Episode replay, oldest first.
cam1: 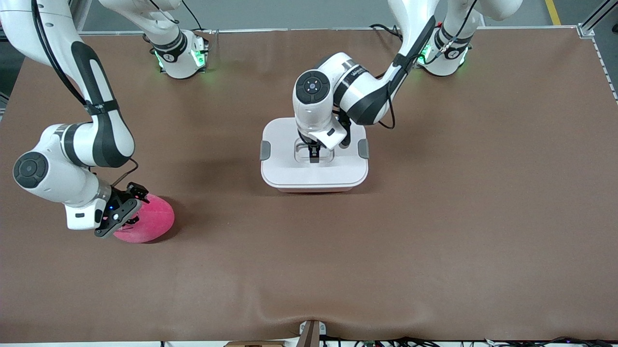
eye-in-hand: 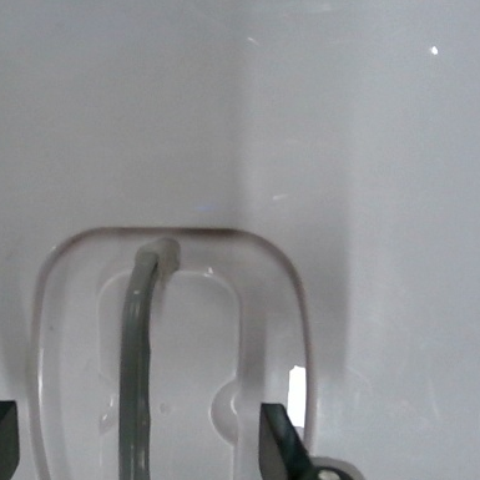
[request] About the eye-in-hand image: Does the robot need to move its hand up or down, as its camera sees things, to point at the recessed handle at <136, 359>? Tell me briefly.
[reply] Up in the wrist-cam view.
